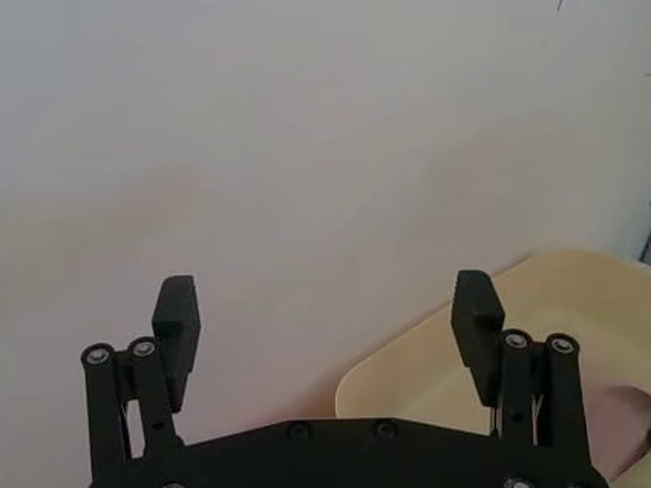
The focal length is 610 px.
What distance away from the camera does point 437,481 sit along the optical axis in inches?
4.15

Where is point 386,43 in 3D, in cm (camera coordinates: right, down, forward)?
(3.2, -10.7, 32.0)

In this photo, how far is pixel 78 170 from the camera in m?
0.236

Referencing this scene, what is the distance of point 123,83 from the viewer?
0.232m

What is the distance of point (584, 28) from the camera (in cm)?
45.9

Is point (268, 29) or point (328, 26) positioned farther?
point (328, 26)

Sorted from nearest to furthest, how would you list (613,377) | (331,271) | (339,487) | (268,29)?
(339,487) < (268,29) < (331,271) < (613,377)

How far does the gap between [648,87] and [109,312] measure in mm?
562

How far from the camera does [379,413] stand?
1.511 feet

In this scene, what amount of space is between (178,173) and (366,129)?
0.392ft

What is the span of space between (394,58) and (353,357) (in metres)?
0.215

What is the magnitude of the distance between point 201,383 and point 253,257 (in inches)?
3.13

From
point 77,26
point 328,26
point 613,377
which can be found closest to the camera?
point 77,26

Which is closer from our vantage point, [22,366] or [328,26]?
[22,366]

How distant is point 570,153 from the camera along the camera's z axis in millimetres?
543

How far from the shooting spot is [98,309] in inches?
10.68

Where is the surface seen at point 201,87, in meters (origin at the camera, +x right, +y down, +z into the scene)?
(-0.053, -0.067, 0.256)

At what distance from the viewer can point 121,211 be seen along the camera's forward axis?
0.257m

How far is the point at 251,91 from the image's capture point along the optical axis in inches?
10.83

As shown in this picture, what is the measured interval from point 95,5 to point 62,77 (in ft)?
0.093

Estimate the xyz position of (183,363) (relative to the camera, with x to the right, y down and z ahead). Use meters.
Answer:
(-0.037, 0.031, 0.156)

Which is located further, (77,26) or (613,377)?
(613,377)

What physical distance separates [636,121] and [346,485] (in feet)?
2.047
